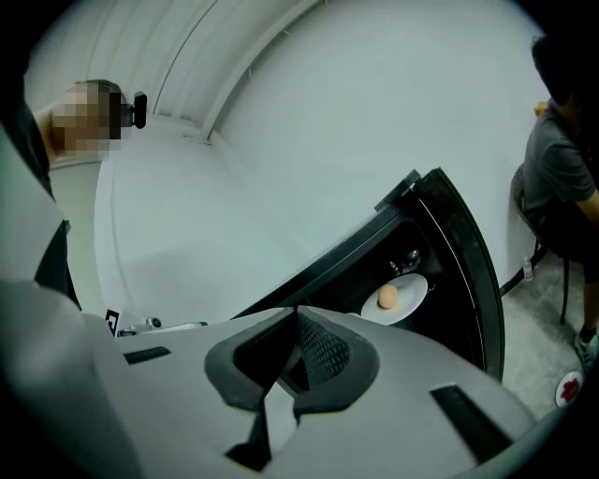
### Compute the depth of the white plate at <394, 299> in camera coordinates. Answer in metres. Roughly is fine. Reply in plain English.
The distance from the camera to the white plate at <394, 299> is 0.24 m.

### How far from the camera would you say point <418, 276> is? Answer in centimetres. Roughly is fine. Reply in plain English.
Point <418, 276> sits 24 cm from the camera.

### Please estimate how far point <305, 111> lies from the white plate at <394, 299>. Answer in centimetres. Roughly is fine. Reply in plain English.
The distance separating point <305, 111> and the white plate at <394, 299> is roughly 107 cm.

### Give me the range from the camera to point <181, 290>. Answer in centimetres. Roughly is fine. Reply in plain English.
Point <181, 290> is at a depth of 45 cm.

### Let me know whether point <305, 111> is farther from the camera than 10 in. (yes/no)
yes

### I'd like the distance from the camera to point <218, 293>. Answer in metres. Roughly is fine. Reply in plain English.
Point <218, 293> has a depth from the camera of 0.56 m.

